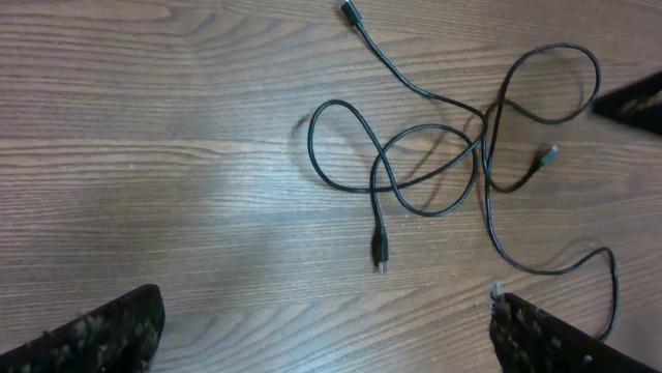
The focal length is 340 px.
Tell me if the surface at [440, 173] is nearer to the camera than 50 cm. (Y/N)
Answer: Y
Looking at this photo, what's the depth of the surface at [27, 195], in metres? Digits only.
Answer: 0.269
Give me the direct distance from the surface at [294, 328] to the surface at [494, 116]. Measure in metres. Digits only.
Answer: 0.338
